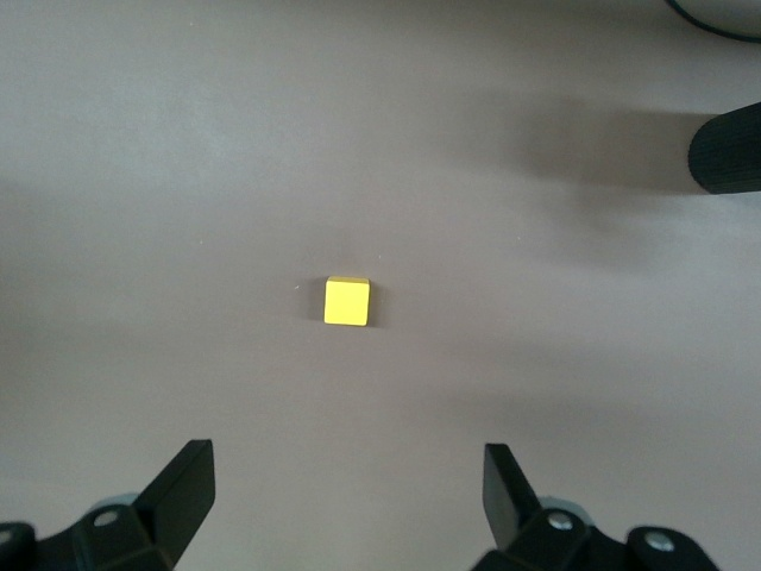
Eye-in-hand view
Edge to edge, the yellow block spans 4.8 centimeters.
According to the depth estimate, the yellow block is 53.4 centimeters from the camera.
